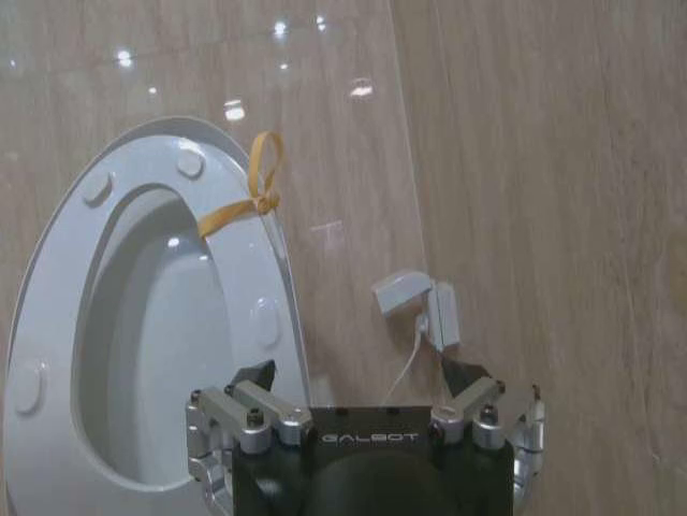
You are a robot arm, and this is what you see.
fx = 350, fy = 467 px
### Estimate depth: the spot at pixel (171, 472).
About 476mm

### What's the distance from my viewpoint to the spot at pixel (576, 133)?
About 337mm

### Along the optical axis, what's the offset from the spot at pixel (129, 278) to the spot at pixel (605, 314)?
About -184mm

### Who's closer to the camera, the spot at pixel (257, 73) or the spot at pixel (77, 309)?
The spot at pixel (77, 309)

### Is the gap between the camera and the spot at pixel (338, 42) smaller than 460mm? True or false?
False

